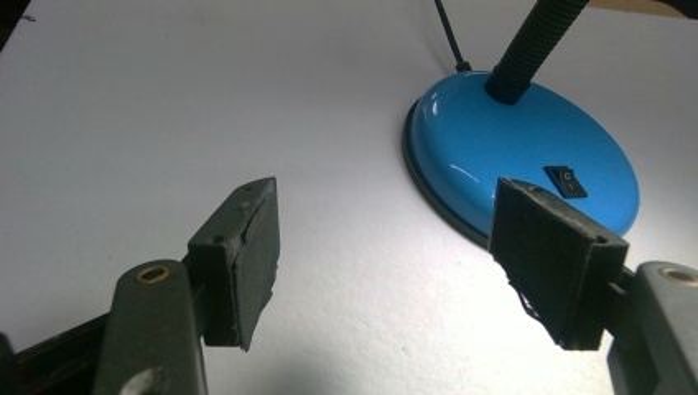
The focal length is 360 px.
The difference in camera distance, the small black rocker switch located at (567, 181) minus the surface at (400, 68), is -82 mm.
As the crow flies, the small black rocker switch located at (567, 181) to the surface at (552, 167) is 11 mm.
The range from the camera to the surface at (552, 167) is 192 mm.
